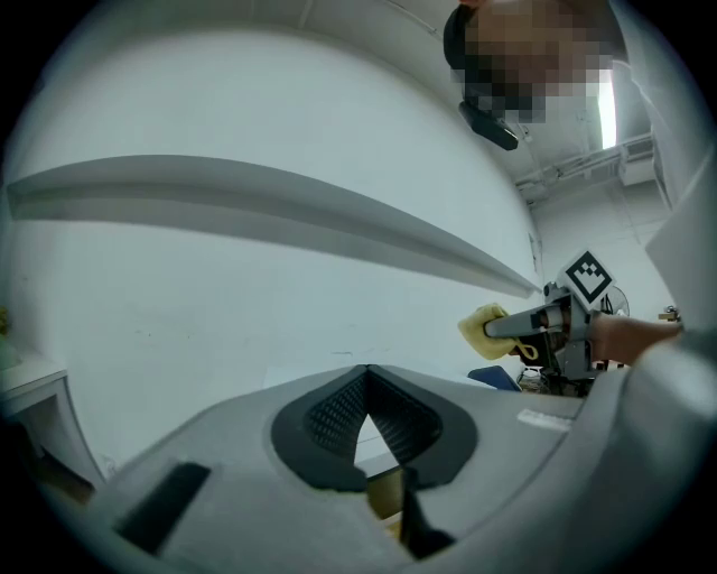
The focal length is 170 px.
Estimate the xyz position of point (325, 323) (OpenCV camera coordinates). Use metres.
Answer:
(-0.121, 0.129, 0.565)

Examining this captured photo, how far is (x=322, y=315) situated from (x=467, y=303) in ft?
3.06

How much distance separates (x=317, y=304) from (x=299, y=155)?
0.51m

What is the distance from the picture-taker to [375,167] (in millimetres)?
597

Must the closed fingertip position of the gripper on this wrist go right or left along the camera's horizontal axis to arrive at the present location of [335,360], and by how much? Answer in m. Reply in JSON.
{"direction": "left", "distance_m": 0.097}

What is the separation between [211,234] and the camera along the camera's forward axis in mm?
418

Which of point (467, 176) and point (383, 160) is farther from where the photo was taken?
point (467, 176)

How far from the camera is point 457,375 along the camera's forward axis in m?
0.88

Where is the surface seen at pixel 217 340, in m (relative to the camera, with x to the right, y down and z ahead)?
(-0.426, 0.163, 0.403)

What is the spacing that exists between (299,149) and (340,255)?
0.40 m

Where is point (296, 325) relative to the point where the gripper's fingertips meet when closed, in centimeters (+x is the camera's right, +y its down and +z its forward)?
(-21.6, 7.6, 40.9)

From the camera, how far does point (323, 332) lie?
1.829 feet

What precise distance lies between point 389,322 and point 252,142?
32.30 inches

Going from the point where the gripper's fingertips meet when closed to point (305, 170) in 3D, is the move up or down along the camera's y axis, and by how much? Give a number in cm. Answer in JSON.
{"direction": "up", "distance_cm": 42.1}

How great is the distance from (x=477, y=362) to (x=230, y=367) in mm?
1398

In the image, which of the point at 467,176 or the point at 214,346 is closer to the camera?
the point at 214,346

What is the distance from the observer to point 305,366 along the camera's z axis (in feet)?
1.69

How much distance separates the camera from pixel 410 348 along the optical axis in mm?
725

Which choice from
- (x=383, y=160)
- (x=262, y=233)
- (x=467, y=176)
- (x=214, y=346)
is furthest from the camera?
(x=467, y=176)

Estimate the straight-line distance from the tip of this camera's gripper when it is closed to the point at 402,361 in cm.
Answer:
67.4

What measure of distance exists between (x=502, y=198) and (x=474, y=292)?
1196 millimetres

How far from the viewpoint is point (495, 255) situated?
1004mm

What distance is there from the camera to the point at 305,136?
0.47 metres

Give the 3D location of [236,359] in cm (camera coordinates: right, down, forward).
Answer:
(-37.4, 22.3, 42.1)

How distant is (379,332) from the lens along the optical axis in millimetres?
659

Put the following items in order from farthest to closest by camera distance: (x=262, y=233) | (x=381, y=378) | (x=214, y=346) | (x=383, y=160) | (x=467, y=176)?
1. (x=467, y=176)
2. (x=383, y=160)
3. (x=262, y=233)
4. (x=214, y=346)
5. (x=381, y=378)

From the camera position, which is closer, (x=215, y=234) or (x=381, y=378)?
(x=381, y=378)
